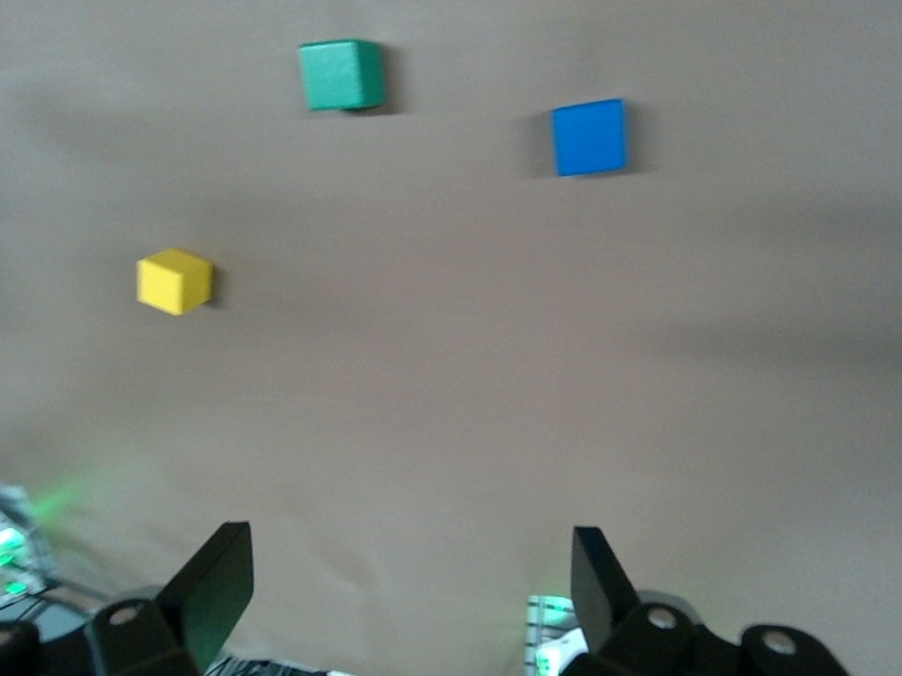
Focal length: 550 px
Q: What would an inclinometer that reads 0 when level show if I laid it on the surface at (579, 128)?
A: Roughly 6 degrees
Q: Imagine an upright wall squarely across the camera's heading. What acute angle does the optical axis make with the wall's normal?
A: Roughly 61 degrees
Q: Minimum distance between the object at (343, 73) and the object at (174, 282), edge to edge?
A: Roughly 23 centimeters
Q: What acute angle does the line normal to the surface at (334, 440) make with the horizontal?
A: Roughly 90 degrees
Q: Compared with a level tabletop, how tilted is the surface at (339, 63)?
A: Roughly 1 degree
